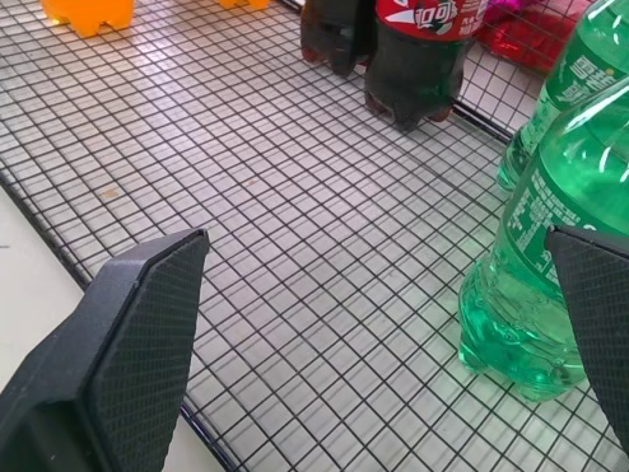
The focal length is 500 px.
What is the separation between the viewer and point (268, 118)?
1.050 feet

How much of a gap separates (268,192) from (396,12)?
0.12 metres

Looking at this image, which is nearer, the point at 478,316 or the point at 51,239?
the point at 478,316

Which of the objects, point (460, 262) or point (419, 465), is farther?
point (460, 262)

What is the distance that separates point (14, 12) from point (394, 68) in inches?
11.06

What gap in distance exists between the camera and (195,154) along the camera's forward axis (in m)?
0.29

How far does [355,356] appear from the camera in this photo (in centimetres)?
21.8

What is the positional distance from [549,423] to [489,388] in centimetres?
2.7

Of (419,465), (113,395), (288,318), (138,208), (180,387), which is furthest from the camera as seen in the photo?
(138,208)

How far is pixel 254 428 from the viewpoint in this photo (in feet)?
0.63

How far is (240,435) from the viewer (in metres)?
0.19

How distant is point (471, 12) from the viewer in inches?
10.52

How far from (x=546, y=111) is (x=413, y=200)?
8.5cm

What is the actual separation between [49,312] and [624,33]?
0.27m

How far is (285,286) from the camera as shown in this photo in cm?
23.7

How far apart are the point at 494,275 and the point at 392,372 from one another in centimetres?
6.2

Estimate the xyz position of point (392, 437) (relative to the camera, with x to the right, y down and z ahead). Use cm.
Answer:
(3.0, 7.7, 19.7)

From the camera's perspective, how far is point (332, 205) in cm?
27.8

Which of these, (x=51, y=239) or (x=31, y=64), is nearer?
(x=51, y=239)

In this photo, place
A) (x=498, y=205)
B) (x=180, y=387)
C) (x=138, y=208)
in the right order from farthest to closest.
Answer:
(x=498, y=205) > (x=138, y=208) > (x=180, y=387)

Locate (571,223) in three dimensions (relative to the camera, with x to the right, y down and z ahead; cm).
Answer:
(7.5, -0.4, 14.5)

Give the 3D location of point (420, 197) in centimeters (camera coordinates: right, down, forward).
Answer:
(6.2, -2.3, 29.3)

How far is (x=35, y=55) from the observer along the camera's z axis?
0.33 m
